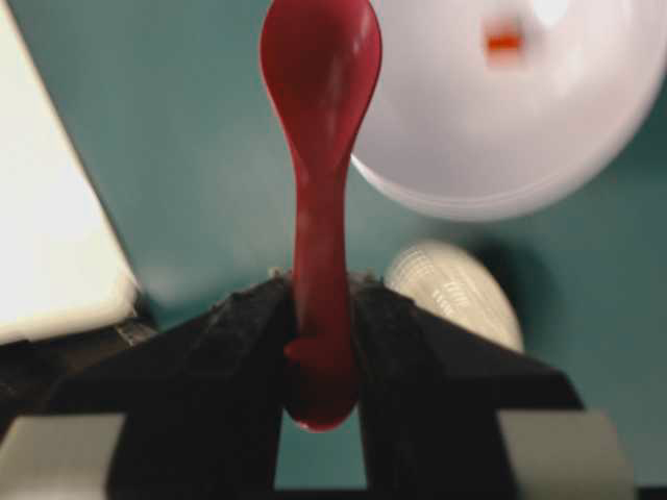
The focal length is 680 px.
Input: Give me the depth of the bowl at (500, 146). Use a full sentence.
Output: The depth of the bowl at (500, 146) is 33.0 centimeters.
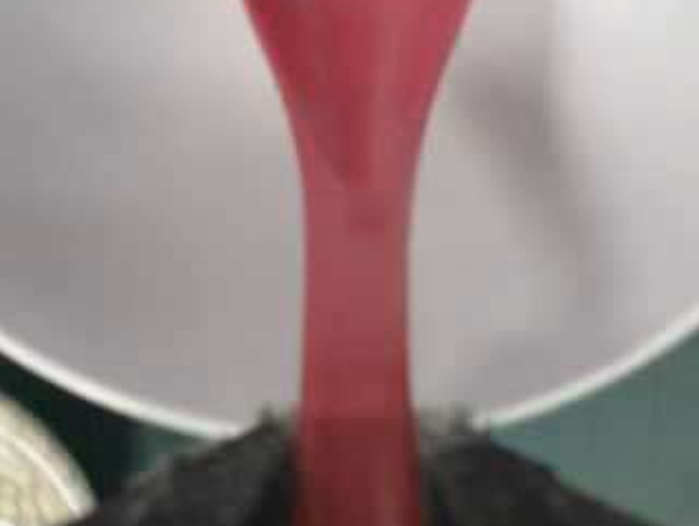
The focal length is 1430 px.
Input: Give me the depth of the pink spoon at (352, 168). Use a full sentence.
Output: The depth of the pink spoon at (352, 168) is 16.7 centimeters.
